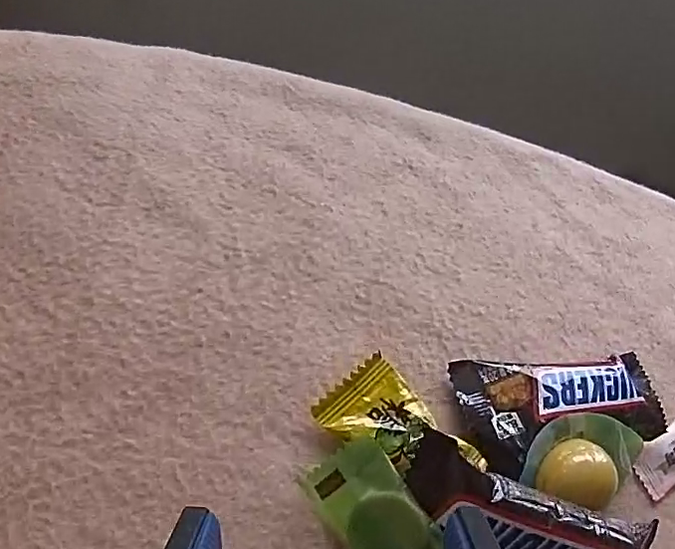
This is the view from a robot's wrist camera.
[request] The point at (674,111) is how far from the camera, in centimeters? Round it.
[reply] Roughly 79 centimeters
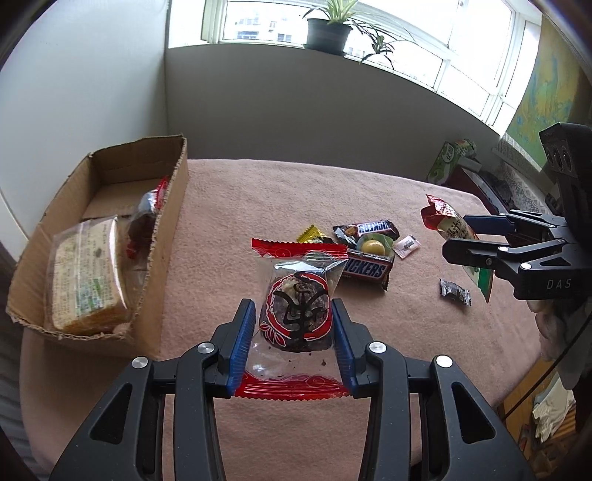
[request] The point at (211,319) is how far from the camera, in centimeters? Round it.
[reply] Roughly 17 centimeters
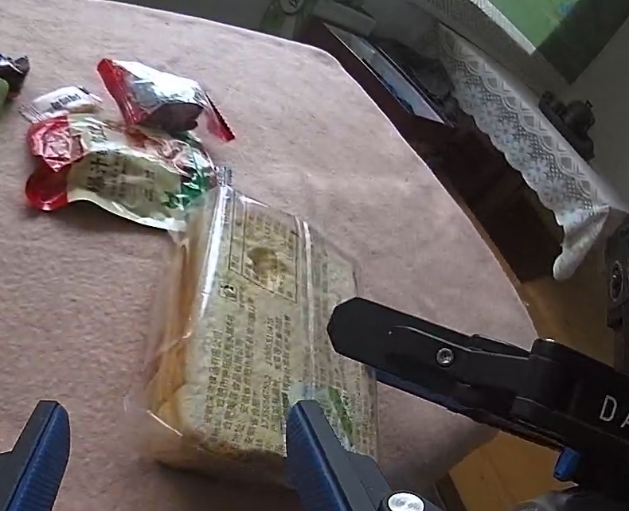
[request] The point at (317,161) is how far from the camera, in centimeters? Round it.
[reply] Roughly 36 centimeters
